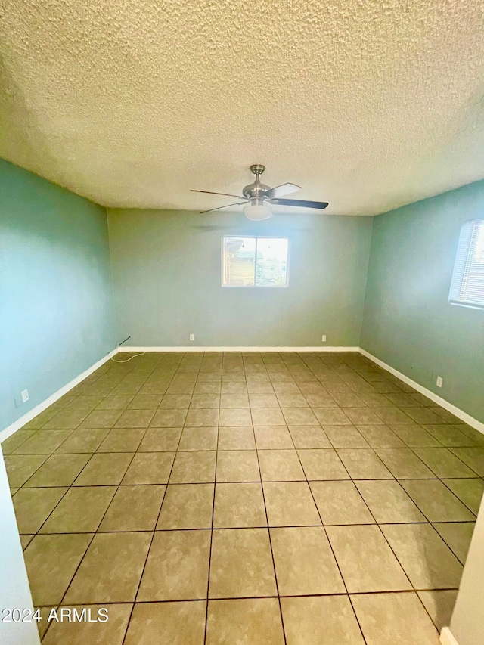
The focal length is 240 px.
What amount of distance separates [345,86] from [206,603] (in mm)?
2568

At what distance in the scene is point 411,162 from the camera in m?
2.04

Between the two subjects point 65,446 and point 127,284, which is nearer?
point 65,446

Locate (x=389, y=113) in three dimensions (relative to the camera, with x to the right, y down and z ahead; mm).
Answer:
(880, -1243, 1425)

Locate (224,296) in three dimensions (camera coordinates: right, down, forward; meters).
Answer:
(-0.30, -0.46, 4.26)

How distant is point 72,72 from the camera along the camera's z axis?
1.16 m

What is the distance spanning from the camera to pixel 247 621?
1.02m

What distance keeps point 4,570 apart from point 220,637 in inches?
33.9

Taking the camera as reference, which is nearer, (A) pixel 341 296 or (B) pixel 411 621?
(B) pixel 411 621

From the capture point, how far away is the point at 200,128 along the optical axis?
1.59 meters

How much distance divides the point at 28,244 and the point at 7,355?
1093 millimetres

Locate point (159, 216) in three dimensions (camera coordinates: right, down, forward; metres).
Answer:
(-1.36, -1.74, 3.94)

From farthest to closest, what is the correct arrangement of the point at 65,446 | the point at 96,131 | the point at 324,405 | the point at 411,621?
the point at 324,405
the point at 65,446
the point at 96,131
the point at 411,621

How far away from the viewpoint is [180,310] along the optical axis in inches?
167

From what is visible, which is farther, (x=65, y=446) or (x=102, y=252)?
(x=102, y=252)

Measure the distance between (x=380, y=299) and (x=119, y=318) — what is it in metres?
4.42

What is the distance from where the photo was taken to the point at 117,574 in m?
1.18

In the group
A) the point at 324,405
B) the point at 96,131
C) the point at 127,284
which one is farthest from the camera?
the point at 127,284

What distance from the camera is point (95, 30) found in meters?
0.95

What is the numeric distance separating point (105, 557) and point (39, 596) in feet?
0.87

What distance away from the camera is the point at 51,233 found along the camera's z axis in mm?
2676

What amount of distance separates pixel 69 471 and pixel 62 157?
2.56 meters

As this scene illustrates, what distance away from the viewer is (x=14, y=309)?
7.29 feet
